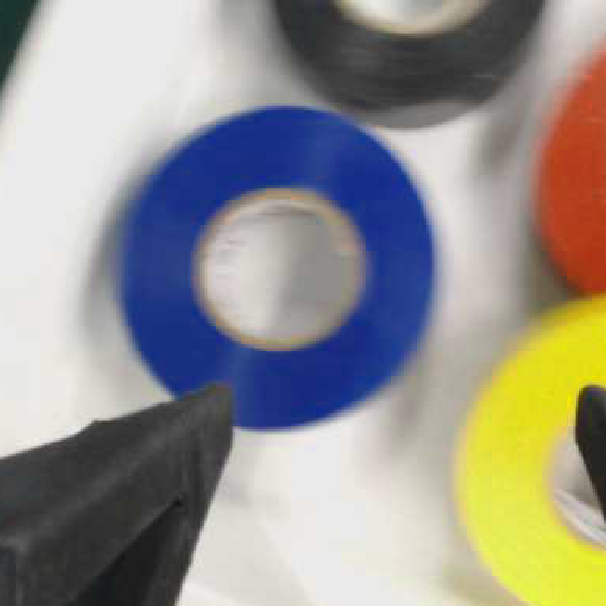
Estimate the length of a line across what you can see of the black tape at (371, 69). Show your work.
Physical size: about 4.9 cm
Opposite edges: (298, 55), (522, 55)
Size in pixels = 522 - 298 = 224 px
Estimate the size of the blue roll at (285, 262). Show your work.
Physical size: about 7.1 cm
Opposite edges: (133, 339), (417, 197)
Size in pixels = sqrt((417 - 133)^2 + (339 - 197)^2) = 318 px
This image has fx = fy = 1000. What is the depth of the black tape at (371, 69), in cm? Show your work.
Depth = focal length * physical size / size in pixels = 1000 * 4.9 / 224 = 21.9 cm
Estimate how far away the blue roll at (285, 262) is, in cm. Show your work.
Depth = focal length * physical size / size in pixels = 1000 * 7.1 / 318 = 22.3 cm
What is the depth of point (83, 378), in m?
0.24
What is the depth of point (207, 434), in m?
0.15
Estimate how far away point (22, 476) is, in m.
0.11
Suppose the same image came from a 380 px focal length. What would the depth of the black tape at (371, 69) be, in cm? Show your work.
Depth = focal length * physical size / size in pixels = 380 * 4.9 / 224 = 8.3 cm
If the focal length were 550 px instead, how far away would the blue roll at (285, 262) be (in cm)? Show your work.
Depth = focal length * physical size / size in pixels = 550 * 7.1 / 318 = 12.3 cm
